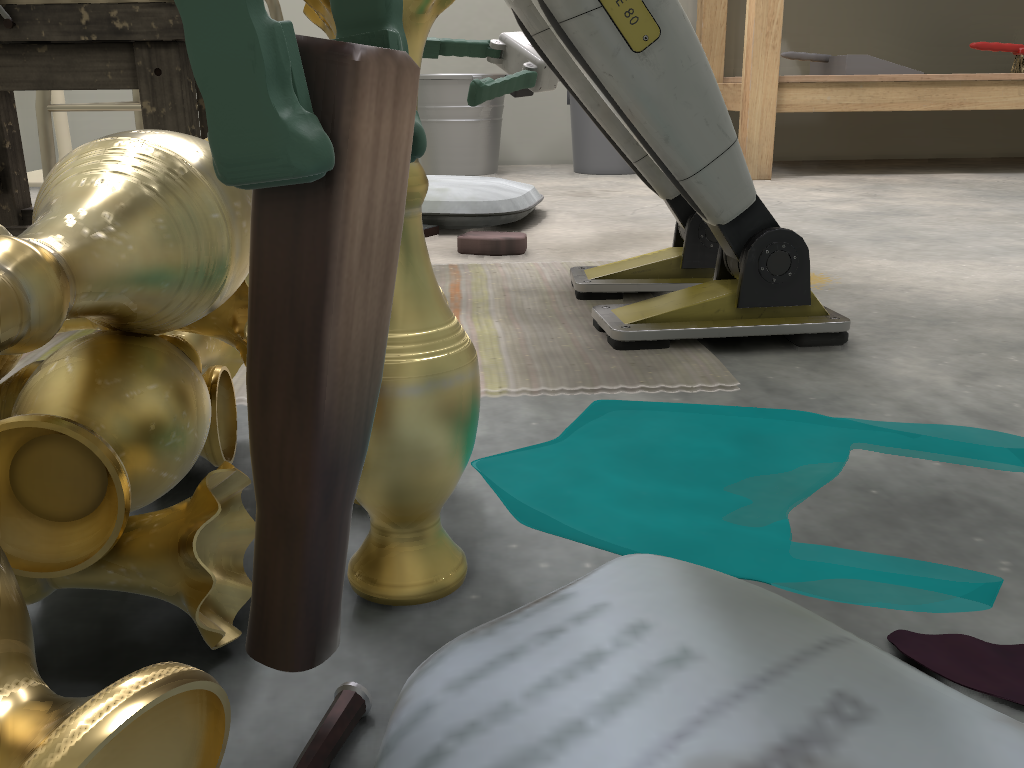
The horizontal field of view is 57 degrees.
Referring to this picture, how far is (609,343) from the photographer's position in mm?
858

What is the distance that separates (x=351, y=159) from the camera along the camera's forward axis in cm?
25.8

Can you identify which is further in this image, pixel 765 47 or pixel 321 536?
pixel 765 47

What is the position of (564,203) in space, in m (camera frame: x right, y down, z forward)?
(0.107, -0.368, 1.919)

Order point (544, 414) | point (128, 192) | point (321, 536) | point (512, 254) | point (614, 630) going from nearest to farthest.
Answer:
1. point (321, 536)
2. point (614, 630)
3. point (128, 192)
4. point (544, 414)
5. point (512, 254)

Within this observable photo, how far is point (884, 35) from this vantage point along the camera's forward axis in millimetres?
2804

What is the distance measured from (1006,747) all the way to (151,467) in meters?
0.34

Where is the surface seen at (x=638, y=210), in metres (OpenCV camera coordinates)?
(0.242, -0.332, 1.801)

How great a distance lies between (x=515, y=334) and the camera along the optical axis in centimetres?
89.3

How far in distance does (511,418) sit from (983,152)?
9.129 ft

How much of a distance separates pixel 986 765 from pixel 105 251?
1.191ft

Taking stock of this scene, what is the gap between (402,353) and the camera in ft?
1.32

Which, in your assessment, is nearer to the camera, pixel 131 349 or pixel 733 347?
pixel 131 349

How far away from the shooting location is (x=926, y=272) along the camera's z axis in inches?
46.96

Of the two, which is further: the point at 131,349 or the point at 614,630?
the point at 131,349

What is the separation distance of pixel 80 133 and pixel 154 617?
267.7 centimetres

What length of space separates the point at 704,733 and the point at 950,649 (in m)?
0.17

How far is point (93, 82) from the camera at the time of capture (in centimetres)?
84.2

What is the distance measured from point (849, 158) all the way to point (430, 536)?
9.163ft

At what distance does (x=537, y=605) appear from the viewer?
374mm

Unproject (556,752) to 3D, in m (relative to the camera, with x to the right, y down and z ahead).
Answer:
(0.013, 0.111, 0.283)

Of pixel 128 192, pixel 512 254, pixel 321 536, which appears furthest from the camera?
pixel 512 254

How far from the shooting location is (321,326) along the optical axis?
0.894 ft
